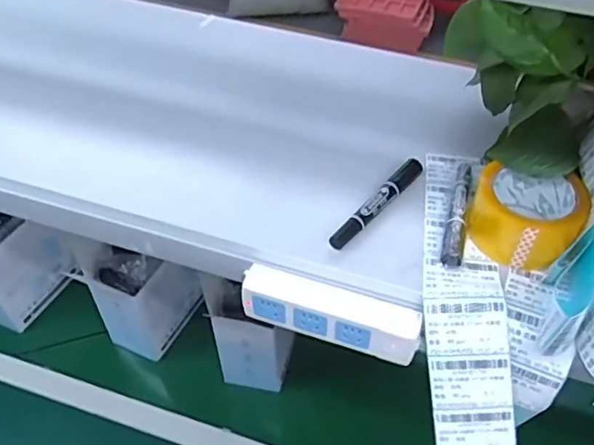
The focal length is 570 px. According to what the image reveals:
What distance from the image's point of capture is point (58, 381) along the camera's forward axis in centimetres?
95.3

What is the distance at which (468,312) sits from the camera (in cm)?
48.8

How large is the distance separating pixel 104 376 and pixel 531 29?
0.998 m

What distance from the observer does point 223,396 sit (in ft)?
3.739

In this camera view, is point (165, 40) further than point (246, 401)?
No

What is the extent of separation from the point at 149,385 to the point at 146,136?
0.606m

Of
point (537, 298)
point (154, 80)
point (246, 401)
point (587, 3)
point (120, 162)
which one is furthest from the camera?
point (246, 401)

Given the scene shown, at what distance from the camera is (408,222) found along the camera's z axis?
0.573m

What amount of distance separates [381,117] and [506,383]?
0.365 meters

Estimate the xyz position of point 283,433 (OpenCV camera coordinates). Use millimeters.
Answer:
(-25, 417, 1112)

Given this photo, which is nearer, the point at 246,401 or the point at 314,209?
the point at 314,209

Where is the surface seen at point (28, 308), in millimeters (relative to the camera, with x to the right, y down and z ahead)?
(-478, 156, 1063)

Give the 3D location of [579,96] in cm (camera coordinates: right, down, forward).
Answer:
(28.3, -12.6, 55.5)

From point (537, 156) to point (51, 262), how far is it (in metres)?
0.902

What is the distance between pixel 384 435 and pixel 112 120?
0.698m

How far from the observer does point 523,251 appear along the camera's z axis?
0.501 metres

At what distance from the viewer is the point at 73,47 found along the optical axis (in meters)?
0.883

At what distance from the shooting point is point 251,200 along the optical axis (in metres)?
0.656

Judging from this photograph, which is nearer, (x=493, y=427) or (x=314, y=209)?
(x=493, y=427)

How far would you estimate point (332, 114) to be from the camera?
0.741 m

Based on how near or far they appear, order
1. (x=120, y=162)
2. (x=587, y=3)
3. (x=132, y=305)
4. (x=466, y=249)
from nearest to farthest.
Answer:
(x=587, y=3) → (x=466, y=249) → (x=120, y=162) → (x=132, y=305)

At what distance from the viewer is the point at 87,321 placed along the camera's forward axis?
1.127 metres

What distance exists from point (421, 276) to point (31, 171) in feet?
1.661
